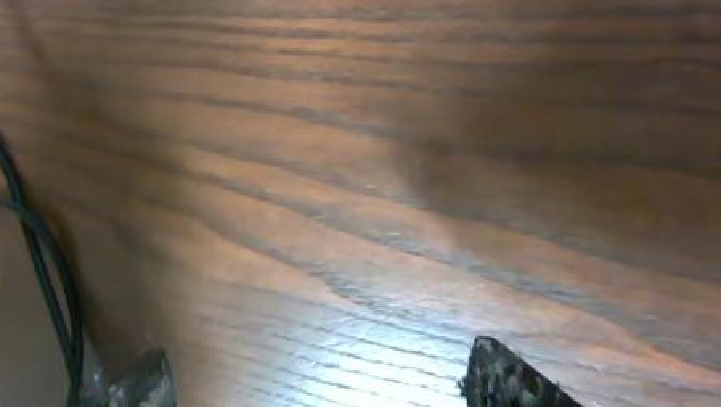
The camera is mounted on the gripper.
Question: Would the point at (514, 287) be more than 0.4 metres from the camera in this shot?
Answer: No

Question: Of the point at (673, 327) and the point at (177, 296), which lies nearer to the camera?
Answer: The point at (673, 327)

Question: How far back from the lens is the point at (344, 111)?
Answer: Approx. 0.169 metres

